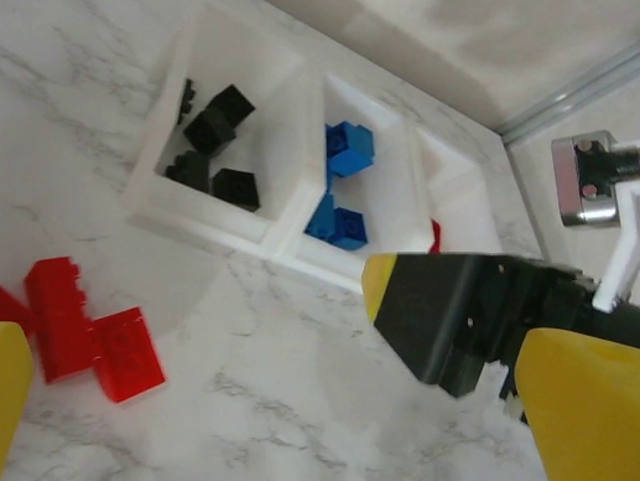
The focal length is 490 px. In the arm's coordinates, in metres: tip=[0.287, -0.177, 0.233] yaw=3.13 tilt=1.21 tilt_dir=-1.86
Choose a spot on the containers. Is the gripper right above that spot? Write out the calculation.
Containers: at (290, 243)
Spot straight below the gripper: (14, 454)
Gap right in the image: about 0.143 m
Gap up in the image: about 0.152 m
Image right, in the arm's axes = (cos(yaw), sin(yaw)) = (cos(3.13), sin(3.13)) = (-1.000, 0.012)
Image up, in the arm's axes = (-sin(yaw), cos(yaw)) = (-0.012, -1.000)
Move = gap right * image right + gap up * image up = 0.143 * (-1.000, 0.012) + 0.152 * (-0.012, -1.000) = (-0.145, -0.150) m
Target = tip + move = (0.287, -0.177) + (-0.145, -0.150) = (0.142, -0.327) m
Distance to move = sqrt((-0.145)^2 + (-0.150)^2) = 0.209 m
Lined up (within 0.02 m)? 0.209 >= 0.02, so no
